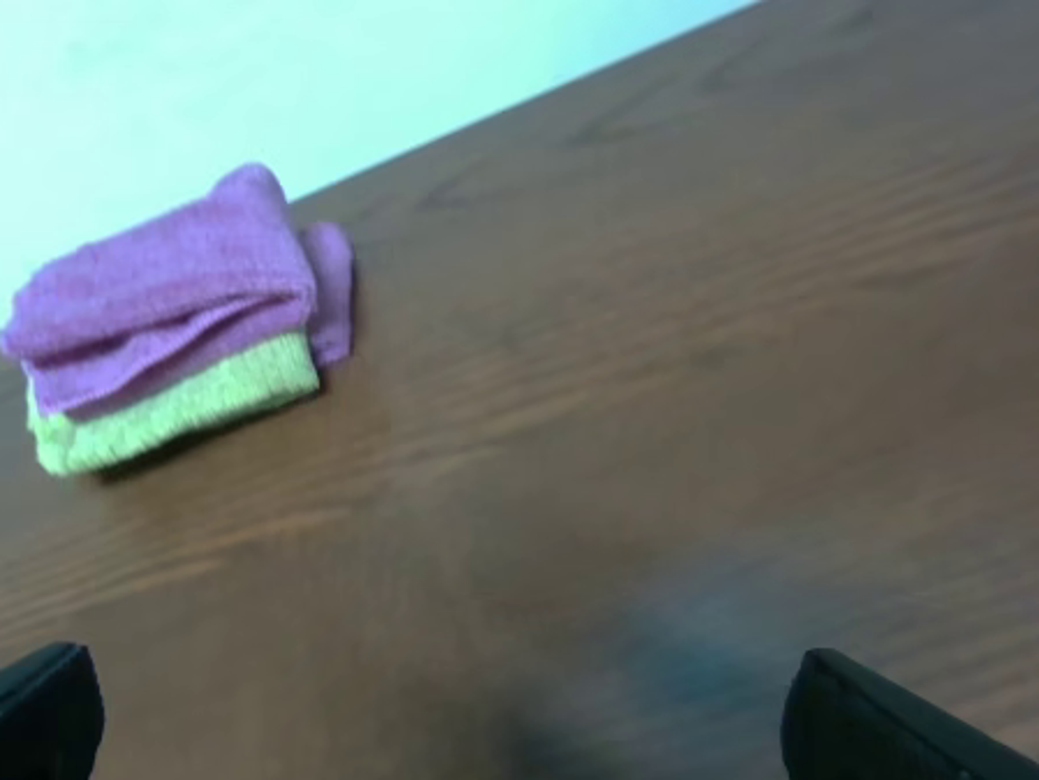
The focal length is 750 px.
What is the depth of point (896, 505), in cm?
24.7
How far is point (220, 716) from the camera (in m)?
0.28
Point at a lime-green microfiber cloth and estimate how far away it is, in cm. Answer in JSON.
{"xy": [260, 378], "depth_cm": 37.7}
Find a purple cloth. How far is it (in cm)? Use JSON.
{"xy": [204, 281], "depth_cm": 35.7}
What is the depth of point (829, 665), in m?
0.09
